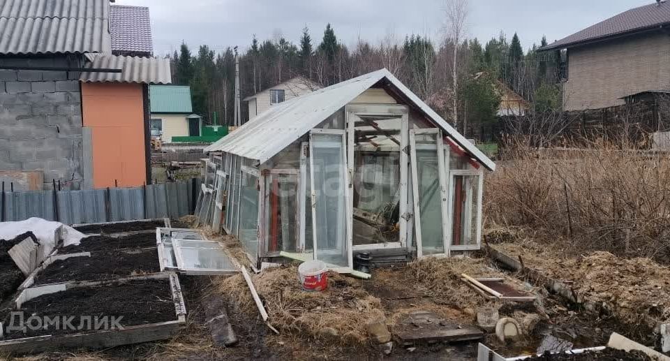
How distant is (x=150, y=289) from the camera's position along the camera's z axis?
6.44 m

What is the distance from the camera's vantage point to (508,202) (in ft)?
35.0

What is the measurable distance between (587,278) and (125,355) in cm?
571

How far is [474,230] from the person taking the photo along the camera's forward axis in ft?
27.0

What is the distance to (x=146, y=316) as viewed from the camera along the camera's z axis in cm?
554

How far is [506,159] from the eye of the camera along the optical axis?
1185 centimetres

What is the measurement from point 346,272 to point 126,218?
6.44m

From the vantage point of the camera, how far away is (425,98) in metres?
25.9

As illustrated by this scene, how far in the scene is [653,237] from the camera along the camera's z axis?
25.1ft

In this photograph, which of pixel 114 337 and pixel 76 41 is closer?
pixel 114 337

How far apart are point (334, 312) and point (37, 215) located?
794 centimetres

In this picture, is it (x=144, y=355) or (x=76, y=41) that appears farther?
(x=76, y=41)

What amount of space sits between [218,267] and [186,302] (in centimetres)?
100

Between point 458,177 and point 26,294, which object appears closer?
point 26,294

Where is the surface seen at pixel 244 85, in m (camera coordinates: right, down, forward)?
(-10.32, -10.83, 57.28)

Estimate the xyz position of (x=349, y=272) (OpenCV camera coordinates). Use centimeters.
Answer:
(21, 135, 735)

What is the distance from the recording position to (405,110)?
788 centimetres

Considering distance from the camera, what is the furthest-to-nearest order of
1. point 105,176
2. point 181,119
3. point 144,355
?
point 181,119 → point 105,176 → point 144,355

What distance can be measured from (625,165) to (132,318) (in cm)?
775

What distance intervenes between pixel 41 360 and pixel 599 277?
654 cm

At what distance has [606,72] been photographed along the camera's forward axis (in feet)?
85.6

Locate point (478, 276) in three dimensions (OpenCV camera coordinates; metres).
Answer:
(2.06, 1.38, 7.20)

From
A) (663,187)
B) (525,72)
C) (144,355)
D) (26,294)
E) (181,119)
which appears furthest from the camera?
(525,72)
